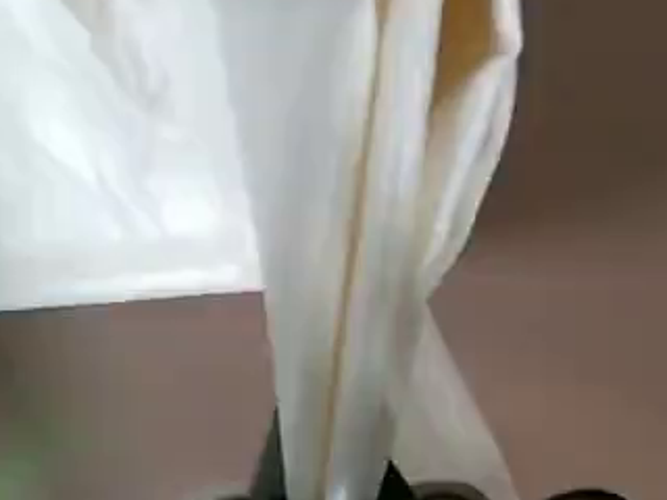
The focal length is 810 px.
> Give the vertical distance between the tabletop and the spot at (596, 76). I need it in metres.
~0.000 m
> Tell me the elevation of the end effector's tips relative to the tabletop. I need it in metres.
~0.237 m
